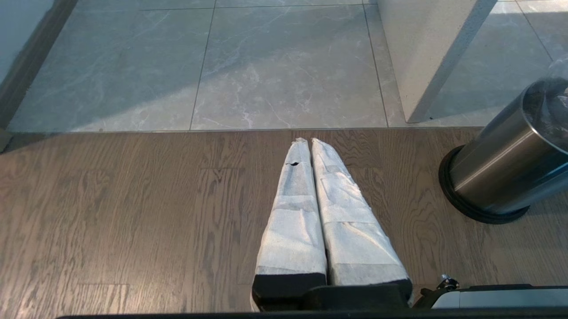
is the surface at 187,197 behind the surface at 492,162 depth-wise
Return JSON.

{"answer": true}

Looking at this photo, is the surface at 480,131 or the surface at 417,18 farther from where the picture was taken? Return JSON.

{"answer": "surface at 417,18"}

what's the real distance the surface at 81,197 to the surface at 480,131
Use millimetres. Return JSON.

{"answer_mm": 1026}

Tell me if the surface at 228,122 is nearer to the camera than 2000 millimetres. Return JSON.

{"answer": true}

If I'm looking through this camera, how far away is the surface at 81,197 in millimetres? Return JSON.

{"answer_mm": 791}

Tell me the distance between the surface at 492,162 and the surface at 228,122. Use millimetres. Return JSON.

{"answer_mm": 688}

